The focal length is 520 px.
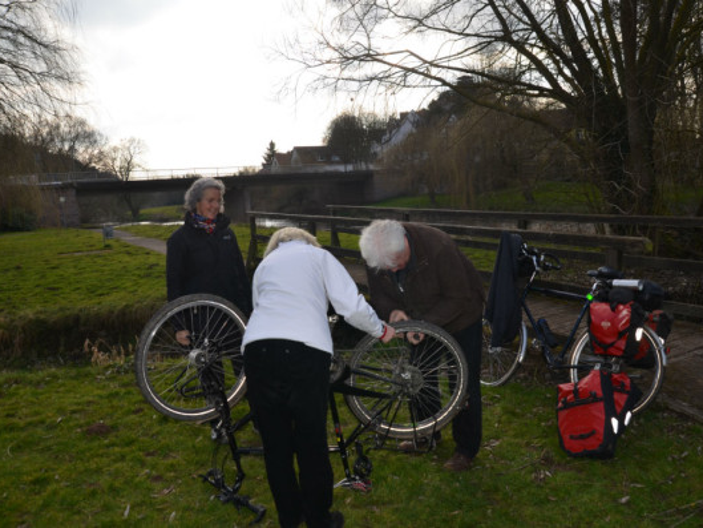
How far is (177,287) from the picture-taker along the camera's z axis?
4287 mm

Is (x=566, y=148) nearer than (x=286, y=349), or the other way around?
(x=286, y=349)

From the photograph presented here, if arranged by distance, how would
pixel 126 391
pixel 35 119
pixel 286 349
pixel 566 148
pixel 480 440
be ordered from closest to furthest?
pixel 286 349, pixel 480 440, pixel 126 391, pixel 566 148, pixel 35 119

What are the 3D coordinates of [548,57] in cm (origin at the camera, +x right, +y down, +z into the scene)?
(364, -381, 959)

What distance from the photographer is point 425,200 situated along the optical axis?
4612 cm

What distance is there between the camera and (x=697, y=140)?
811 centimetres

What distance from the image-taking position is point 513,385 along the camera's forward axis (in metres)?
5.49

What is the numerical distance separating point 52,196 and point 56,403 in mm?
24390

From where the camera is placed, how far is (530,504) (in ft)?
11.3

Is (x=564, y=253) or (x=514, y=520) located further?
(x=564, y=253)

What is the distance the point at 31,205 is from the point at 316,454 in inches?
761

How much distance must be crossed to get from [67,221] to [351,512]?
43.9 m

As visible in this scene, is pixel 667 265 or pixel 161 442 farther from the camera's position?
pixel 667 265

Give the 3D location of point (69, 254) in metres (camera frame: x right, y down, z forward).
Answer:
(-10.30, -0.34, 18.91)

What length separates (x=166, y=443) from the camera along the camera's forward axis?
15.0ft

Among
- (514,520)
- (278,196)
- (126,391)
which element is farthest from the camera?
(278,196)

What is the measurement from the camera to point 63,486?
12.8ft

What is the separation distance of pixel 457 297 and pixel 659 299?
5.19 ft

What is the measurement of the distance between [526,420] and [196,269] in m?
3.21

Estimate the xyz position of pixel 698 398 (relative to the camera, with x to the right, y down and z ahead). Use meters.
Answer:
(2.89, 1.12, 4.33)

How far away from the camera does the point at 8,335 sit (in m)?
9.30

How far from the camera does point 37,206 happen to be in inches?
734

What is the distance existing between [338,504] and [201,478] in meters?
1.13
